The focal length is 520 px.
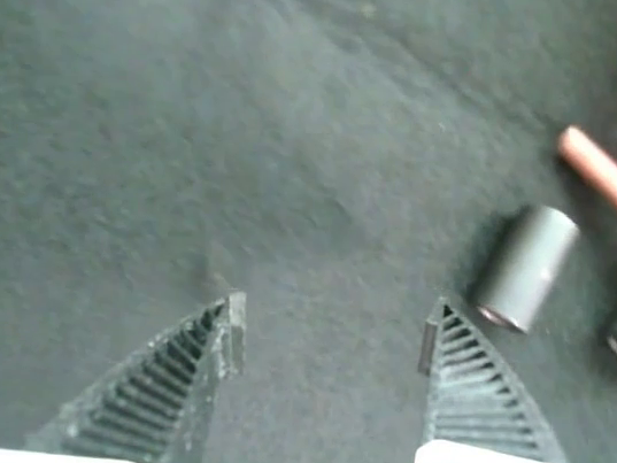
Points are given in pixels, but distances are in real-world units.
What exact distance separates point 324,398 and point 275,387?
0.01m

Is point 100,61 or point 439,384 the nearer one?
point 439,384

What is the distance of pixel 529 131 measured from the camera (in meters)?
0.16

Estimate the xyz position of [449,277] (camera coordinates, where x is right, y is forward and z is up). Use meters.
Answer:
(0.041, 0.155, -0.013)

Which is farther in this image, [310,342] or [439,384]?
[310,342]

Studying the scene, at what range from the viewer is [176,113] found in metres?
0.14

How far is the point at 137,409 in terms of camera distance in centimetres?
8.7

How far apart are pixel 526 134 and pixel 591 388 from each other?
0.256 ft

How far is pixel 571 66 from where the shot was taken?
16.3cm

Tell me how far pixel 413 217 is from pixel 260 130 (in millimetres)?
51

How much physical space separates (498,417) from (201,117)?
0.343 feet

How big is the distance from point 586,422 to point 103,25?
18.1cm

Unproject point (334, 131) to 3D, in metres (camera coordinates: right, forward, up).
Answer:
(0.008, 0.151, 0.029)

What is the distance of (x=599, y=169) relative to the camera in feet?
0.49

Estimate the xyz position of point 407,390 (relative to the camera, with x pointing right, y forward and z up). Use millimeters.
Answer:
(28, 152, -46)

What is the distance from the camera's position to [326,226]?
15.0 cm

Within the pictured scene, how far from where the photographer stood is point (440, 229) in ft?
0.51

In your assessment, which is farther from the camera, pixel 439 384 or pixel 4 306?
pixel 4 306

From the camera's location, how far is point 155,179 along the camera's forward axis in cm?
14.3

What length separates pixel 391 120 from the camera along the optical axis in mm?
154

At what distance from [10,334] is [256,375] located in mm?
67
